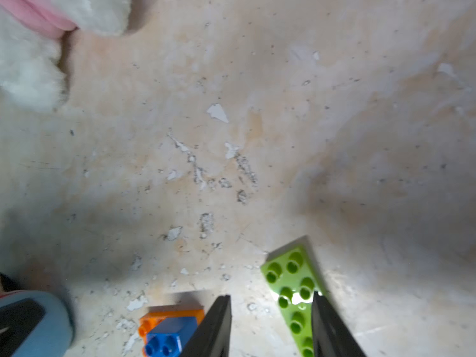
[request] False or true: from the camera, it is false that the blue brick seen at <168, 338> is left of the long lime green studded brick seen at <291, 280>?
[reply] false
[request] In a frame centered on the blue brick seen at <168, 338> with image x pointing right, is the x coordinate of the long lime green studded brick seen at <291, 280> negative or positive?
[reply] positive
